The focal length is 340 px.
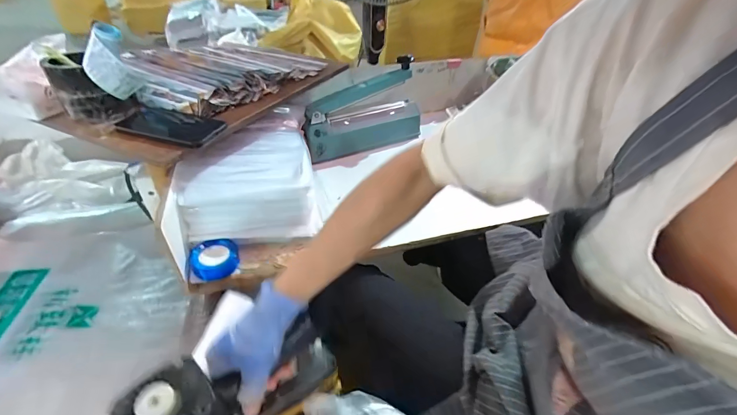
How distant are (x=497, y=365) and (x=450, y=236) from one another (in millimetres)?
255

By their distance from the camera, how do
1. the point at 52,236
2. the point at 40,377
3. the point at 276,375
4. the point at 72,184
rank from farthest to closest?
the point at 72,184 → the point at 52,236 → the point at 40,377 → the point at 276,375

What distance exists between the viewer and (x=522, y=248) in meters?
0.566

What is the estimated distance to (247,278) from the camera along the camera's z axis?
521 millimetres

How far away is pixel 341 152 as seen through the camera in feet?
2.590

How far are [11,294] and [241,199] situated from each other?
562 millimetres

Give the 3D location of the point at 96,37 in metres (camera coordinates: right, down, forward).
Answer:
(-0.424, -0.265, 0.527)

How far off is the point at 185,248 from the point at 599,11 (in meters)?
0.558

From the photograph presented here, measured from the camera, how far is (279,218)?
57.3 centimetres

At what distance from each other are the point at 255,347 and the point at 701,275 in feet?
1.111

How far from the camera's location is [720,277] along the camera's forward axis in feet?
0.534

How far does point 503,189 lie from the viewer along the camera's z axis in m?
0.285

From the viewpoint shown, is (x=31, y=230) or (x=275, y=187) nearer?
(x=275, y=187)

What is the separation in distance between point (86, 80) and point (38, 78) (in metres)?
0.162

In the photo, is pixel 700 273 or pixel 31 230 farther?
pixel 31 230

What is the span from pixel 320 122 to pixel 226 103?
0.199 meters

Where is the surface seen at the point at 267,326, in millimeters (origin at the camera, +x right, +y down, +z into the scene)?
(-100, 118, 337)

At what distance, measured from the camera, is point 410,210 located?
360mm

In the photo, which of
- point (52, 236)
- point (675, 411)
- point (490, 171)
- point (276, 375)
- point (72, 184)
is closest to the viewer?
point (675, 411)

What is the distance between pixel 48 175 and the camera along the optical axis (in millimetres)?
1073

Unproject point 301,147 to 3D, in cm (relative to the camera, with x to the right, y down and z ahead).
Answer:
(-13.3, -11.9, 67.1)

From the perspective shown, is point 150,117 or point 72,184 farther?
point 72,184

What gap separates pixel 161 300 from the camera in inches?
25.41
